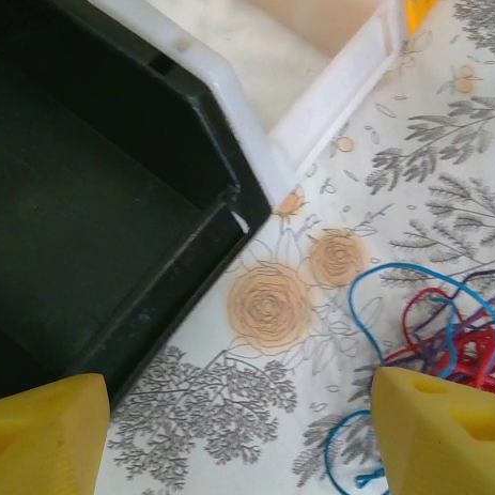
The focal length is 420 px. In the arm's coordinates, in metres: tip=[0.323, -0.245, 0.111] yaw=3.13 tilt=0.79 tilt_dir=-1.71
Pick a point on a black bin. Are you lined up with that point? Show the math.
Black bin: pixel (68, 174)
Where the gripper would land if lowered straight down: (210, 387)
Gap right in the image ≈ -0.069 m
Gap up in the image ≈ 0.098 m
Image right, in the arm's axes = (cos(yaw), sin(yaw)) = (cos(3.13), sin(3.13)) = (-1.000, 0.012)
Image up, in the arm's axes = (-sin(yaw), cos(yaw)) = (-0.012, -1.000)
Move = gap right * image right + gap up * image up = -0.069 * (-1.000, 0.012) + 0.098 * (-0.012, -1.000) = (0.068, -0.099) m
Target = tip + move = (0.323, -0.245) + (0.068, -0.099) = (0.391, -0.344) m
Length of the move = sqrt(0.068^2 + (-0.099)^2) = 0.120 m
Lined up (within 0.02 m)? 0.120 >= 0.02, so no
